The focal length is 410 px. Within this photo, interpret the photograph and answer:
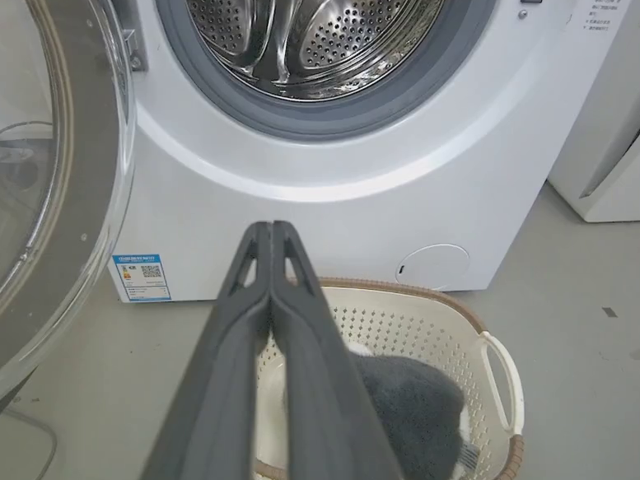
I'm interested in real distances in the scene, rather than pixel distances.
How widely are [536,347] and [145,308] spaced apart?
639 mm

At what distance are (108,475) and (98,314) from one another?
0.858 feet

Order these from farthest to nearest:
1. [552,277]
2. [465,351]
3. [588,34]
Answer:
[552,277] > [465,351] > [588,34]

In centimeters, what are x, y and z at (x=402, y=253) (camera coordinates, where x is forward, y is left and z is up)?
(62.2, -12.0, -1.9)

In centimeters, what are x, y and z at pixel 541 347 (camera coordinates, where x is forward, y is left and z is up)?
(67.7, -34.5, -16.9)

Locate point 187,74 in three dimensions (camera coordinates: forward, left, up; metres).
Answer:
(0.418, 0.147, 0.182)

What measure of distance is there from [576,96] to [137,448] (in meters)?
0.69

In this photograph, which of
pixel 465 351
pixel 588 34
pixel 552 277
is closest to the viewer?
pixel 588 34

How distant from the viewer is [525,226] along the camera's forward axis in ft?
2.91

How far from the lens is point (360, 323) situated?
0.58m

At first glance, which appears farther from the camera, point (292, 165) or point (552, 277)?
point (552, 277)

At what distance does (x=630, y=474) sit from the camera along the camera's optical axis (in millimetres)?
544

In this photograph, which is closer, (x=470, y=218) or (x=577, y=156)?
(x=470, y=218)

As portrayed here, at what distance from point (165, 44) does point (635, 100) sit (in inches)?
31.33

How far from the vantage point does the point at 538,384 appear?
24.75 inches

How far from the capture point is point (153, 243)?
1.810ft

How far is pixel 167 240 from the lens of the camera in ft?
1.80

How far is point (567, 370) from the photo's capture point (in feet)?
2.13

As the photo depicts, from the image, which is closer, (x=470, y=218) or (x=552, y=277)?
(x=470, y=218)

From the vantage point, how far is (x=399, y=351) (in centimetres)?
57.8

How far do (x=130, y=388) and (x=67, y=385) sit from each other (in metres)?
0.10

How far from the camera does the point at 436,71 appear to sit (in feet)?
1.47

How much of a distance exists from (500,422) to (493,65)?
379 mm
